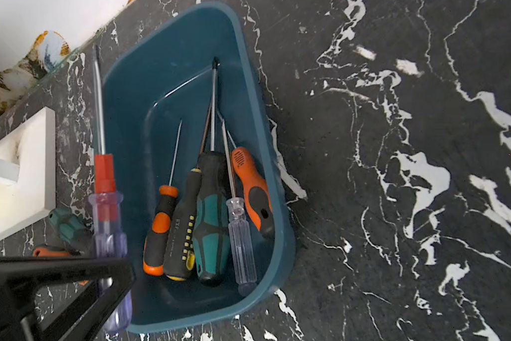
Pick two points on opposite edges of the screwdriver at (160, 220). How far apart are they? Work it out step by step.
True span ~ 15.3 cm
Endpoints: (150, 274), (179, 122)
Span in pixels = sqrt((179 - 150)**2 + (274 - 122)**2) = 155 px
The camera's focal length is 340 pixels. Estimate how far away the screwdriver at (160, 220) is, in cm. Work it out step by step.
Distance = focal length * true span / span in pixels = 340 * 15.3 / 155 = 33.6 cm
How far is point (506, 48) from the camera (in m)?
0.225
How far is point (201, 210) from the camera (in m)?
0.288
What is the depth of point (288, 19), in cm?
32.2
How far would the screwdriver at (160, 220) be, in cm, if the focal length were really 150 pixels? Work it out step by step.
Distance = focal length * true span / span in pixels = 150 * 15.3 / 155 = 14.8 cm
